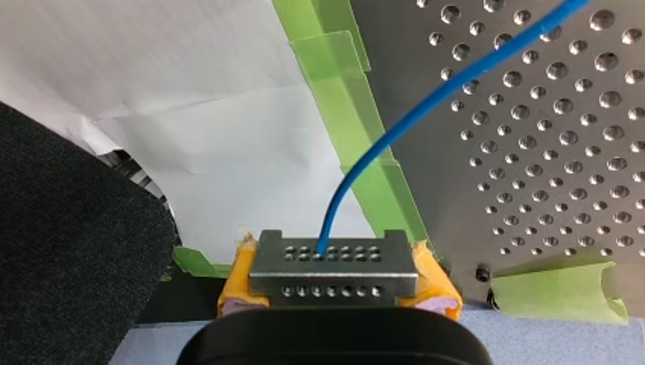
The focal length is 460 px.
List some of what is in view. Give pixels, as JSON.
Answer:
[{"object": "blue cable", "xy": [425, 107]}]

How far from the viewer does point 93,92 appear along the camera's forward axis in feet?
1.338

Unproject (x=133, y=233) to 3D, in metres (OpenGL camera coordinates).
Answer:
(-0.200, -0.040, -0.480)

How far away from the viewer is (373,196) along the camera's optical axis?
330mm

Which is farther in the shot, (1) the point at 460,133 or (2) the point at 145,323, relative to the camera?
(2) the point at 145,323

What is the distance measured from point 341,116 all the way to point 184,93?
0.436 ft

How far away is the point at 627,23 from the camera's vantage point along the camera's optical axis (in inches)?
7.57

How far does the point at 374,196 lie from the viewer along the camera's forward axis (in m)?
0.330

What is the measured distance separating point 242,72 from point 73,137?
268mm

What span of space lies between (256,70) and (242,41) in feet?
0.066

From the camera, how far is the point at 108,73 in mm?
378

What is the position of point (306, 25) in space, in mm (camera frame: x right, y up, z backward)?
(-10, 93, -252)

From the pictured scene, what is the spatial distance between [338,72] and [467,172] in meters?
0.100

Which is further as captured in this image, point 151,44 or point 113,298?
point 113,298

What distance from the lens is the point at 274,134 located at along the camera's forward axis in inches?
12.95

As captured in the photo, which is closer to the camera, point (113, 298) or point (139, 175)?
point (113, 298)

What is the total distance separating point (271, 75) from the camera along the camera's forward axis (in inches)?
11.40

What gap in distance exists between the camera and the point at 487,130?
25.5cm
